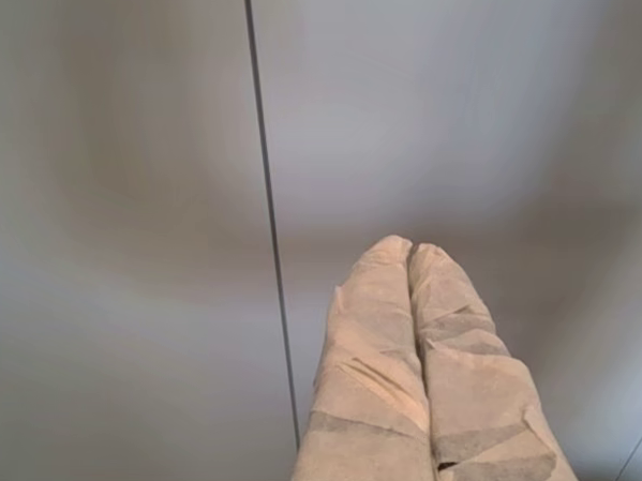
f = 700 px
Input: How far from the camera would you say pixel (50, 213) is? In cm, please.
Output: 59.8
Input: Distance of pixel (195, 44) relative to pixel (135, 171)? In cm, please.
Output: 12.6
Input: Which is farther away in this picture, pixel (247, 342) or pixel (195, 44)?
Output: pixel (247, 342)
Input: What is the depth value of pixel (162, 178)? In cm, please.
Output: 57.5
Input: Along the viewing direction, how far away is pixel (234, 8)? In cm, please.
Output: 47.6
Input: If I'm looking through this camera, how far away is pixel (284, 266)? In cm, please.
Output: 65.0
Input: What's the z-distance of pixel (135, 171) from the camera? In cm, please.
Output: 56.9
